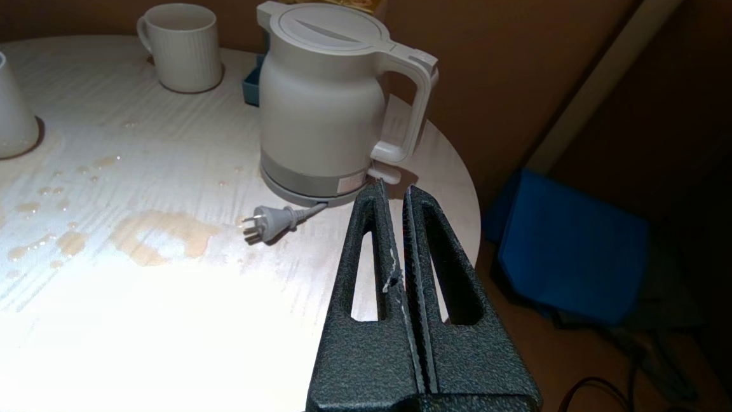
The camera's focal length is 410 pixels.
What's the camera depth reading for pixel column 450, row 183? Use inches. A rough figure will do. Digits only. 21
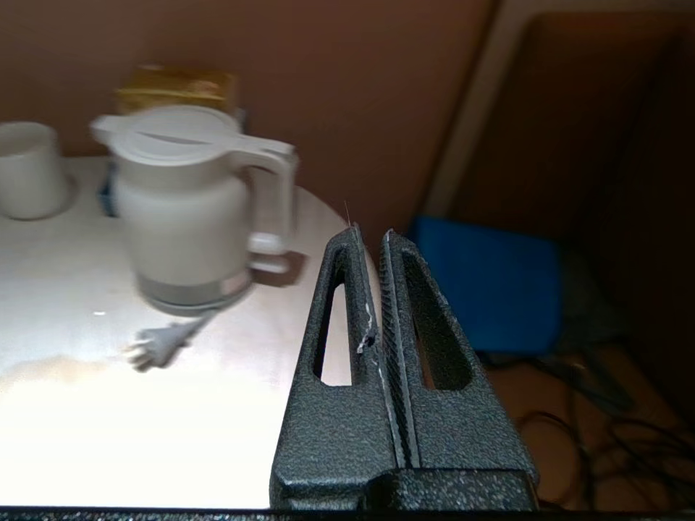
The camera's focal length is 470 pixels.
What's the camera depth reading for pixel column 221, row 97? Use inches. A rough figure will do. Digits only. 23
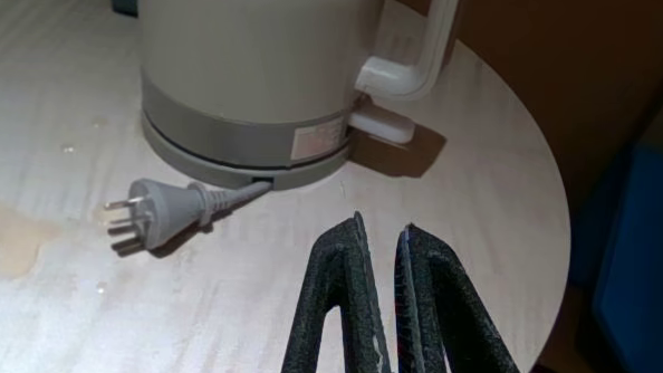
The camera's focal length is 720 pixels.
What's the camera depth reading for pixel column 164, row 79? Use inches. A rough figure will do. Digits only. 16
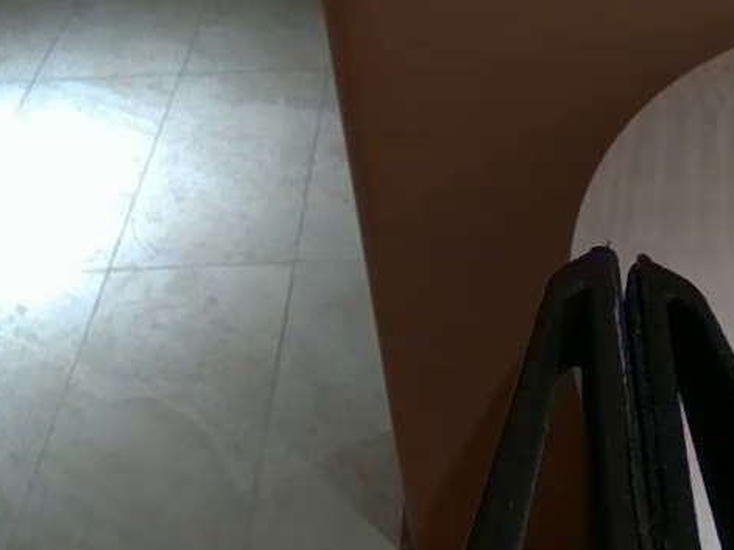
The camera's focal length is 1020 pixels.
What's the camera depth reading for pixel column 226, row 75? Use inches. A rough figure will do. Digits only. 90
